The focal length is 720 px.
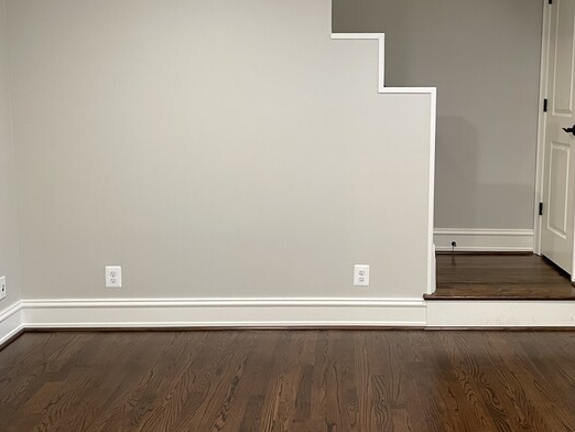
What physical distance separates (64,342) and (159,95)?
1381mm

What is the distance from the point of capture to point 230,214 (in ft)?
12.9

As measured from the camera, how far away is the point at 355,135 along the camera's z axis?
3.84 m

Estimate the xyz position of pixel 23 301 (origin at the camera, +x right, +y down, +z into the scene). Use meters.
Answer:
(-1.43, 0.46, 4.05)

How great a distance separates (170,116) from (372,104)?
1.08m

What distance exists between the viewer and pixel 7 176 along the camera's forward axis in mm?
3858

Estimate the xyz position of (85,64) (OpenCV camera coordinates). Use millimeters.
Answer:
(-1057, -797, 3833)

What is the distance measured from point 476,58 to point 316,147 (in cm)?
156

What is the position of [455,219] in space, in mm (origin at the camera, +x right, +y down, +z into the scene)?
(1164, 27, 4906)

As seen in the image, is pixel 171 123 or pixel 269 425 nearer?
pixel 269 425

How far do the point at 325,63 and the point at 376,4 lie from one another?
114 centimetres

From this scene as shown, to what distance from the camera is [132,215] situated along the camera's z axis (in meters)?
3.95

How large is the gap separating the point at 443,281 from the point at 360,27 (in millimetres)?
1786

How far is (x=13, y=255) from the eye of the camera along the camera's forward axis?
395 cm

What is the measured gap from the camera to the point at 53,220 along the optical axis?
3978mm

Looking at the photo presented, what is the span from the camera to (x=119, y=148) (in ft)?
12.8

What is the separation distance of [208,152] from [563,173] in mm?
2184

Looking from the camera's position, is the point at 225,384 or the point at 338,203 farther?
the point at 338,203

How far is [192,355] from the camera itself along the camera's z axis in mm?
3624

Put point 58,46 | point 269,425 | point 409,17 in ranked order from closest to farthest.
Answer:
point 269,425 < point 58,46 < point 409,17

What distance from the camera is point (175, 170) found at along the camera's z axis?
3906 mm

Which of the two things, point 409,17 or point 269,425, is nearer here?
point 269,425

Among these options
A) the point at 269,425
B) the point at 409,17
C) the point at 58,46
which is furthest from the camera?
the point at 409,17
